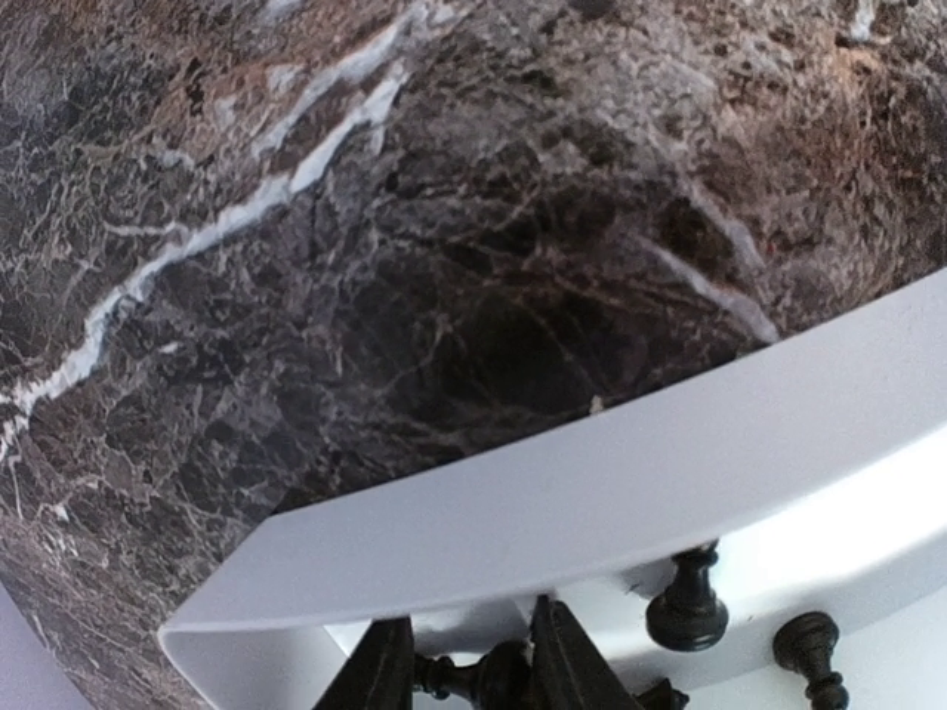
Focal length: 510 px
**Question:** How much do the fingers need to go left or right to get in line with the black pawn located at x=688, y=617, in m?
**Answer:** 0.039 meters right

